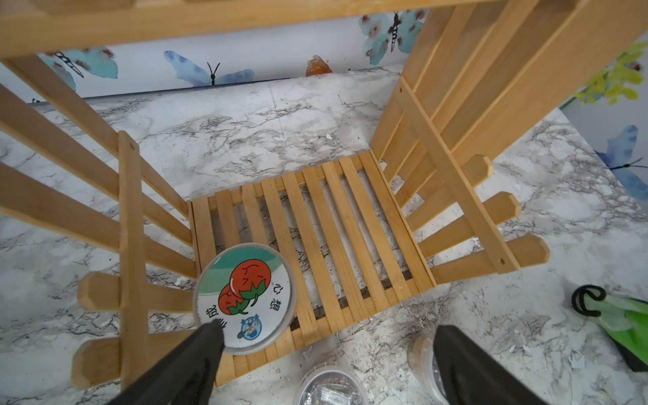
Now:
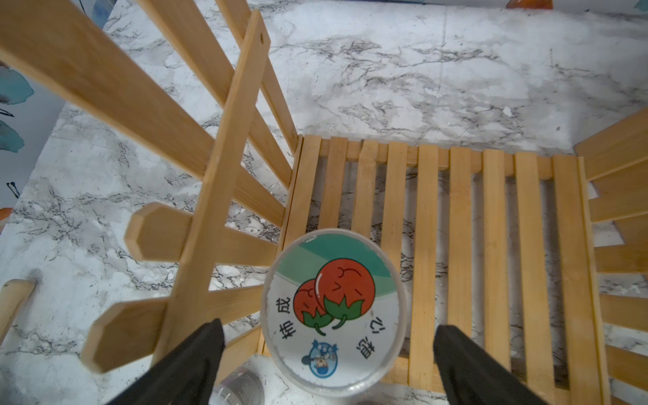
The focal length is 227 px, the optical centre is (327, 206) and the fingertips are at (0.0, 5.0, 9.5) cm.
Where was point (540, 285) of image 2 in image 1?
[380, 230]
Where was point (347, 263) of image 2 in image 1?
[247, 263]
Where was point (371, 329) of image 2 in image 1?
[275, 292]
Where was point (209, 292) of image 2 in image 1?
[149, 330]
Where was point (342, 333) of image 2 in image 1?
[258, 305]
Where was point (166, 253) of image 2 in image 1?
[109, 304]
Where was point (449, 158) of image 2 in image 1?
[303, 177]
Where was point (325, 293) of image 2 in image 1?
[239, 288]
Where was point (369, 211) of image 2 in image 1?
[264, 234]
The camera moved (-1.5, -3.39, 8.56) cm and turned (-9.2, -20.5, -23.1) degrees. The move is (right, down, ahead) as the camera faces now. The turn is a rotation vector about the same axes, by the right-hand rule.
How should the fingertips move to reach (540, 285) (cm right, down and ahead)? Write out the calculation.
Match in image 1: (380, 230)
Lens distortion: small
Without the rotation = (380, 230) rotated by (9.2, 20.5, 23.1) degrees = (465, 234)
Parallax in x = 465 - 540 = -75 px
Pixels from centre = 465 - 327 = 138 px
Depth = (focal length · move right - pixels from centre · move ahead) / parallax = (227 · (-1.5) - 138 · 8.56) / (-75) = (-340.5 - 1181.28) / (-75) = -1521.78 / (-75) = 20.3 cm
Right of the camera ≈ 19.1 cm
Down from the camera ≈ 6.6 cm
From the fingertips = (right, down, depth) - fingertips = (19.1, 6.6, 20.3) - (0.0, 5.0, 9.5) = (19.1, 1.6, 10.8) cm
If I closed now, would that point be between the fingertips? no
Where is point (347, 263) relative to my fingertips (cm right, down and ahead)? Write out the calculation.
Match in image 1: (247, 263)
Lens distortion: small
Without the rotation = (247, 263) rotated by (9.2, 20.5, 23.1) degrees = (323, 206)
Parallax in y = 206 - 263 = -57 px
Pixels from centre = 206 - 206 = 0 px
Depth = (focal length · move down - pixels from centre · move ahead) / parallax = (227 · (-3.39) - 0 · 8.56) / (-57) = (-769.53 - 0) / (-57) = -769.53 / (-57) = 13.5 cm
Right of the camera ≈ 1.2 cm
Down from the camera ≈ 3.2 cm
From the fingertips = (right, down, depth) - fingertips = (1.2, 3.2, 13.5) - (0.0, 5.0, 9.5) = (1.2, -1.8, 4.0) cm
If I closed now, would that point be between the fingertips? no
